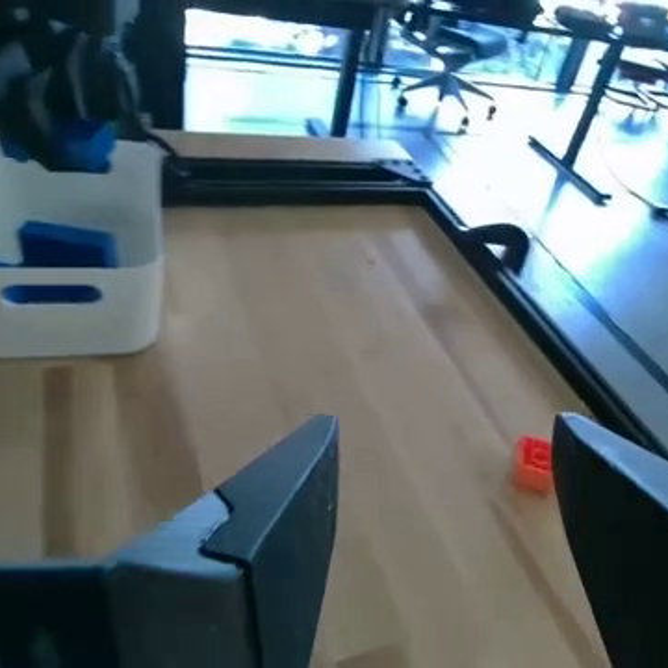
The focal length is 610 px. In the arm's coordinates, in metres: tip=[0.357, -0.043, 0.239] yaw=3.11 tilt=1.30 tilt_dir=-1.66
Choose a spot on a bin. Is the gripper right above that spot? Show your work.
Bin: at (51, 295)
Going straight down, the gripper lands: below the picture
Error right in the picture ≈ -0.211 m
Error up in the picture ≈ 0.260 m
Picture right, in the arm's axes = (cos(yaw), sin(yaw)) = (cos(3.11), sin(3.11)) = (-1.000, 0.032)
Picture up, in the arm's axes = (-sin(yaw), cos(yaw)) = (-0.032, -1.000)
Move = error right * picture right + error up * picture up = -0.211 * (-1.000, 0.032) + 0.260 * (-0.032, -1.000) = (0.203, -0.267) m
Target = tip + move = (0.357, -0.043) + (0.203, -0.267) = (0.560, -0.310) m
Length of the move = sqrt(0.203^2 + (-0.267)^2) = 0.335 m
Lined up (within 0.02 m)? 0.335 >= 0.02, so no
